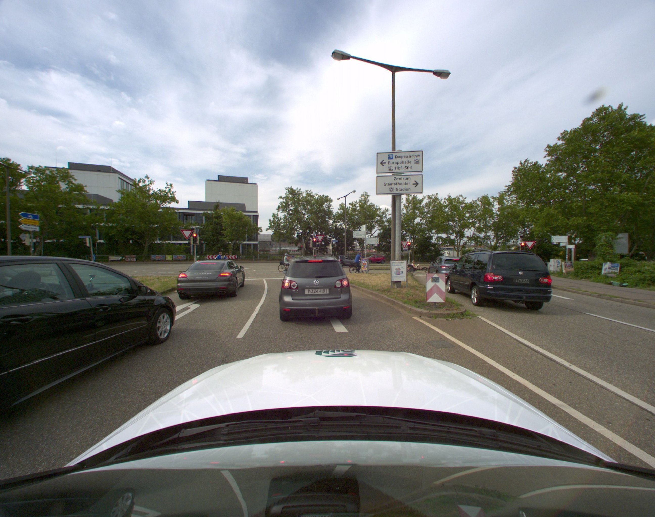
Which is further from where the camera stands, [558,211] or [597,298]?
[558,211]

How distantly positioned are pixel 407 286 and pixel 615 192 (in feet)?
122

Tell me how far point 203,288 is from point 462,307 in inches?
315

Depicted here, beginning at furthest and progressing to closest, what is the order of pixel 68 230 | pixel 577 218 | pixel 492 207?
pixel 492 207 → pixel 68 230 → pixel 577 218

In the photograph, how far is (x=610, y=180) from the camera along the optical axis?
34394mm

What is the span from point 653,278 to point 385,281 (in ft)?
44.4

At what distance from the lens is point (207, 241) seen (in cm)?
4020

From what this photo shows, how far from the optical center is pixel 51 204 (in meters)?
31.0

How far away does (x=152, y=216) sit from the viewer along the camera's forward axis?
35.9 metres

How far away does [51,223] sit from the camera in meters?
33.3

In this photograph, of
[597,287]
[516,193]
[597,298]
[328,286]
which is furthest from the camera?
[516,193]

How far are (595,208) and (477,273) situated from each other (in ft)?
121

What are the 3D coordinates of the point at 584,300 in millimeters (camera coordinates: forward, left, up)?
(9302, -9597, -1632)

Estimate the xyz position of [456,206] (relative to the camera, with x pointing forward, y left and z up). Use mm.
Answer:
(53696, -27175, 11023)

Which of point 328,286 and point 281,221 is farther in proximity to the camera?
point 281,221

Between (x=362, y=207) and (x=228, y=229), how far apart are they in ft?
79.3

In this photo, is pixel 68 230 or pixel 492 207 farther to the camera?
pixel 492 207

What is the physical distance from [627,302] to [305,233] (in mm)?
40657

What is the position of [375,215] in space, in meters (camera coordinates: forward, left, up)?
(45.10, -7.98, 7.63)

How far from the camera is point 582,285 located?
1376cm

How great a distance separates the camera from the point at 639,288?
473 inches

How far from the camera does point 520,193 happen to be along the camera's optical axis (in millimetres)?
41289

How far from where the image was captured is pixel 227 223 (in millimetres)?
39246
